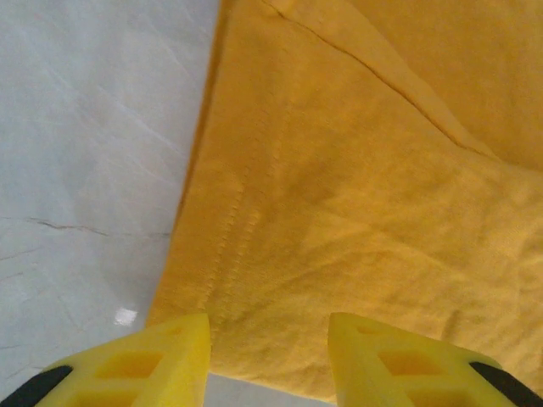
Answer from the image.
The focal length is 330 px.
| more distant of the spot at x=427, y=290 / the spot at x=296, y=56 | The spot at x=427, y=290. |
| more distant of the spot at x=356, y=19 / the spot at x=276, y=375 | The spot at x=276, y=375. |
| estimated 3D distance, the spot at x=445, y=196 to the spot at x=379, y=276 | 3.2 cm. |
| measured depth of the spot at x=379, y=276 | 10.7 cm. |
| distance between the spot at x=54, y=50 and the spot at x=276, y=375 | 13.1 cm. |
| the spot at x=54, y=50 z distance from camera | 10.6 cm. |
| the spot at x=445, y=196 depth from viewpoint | 10.1 cm. |
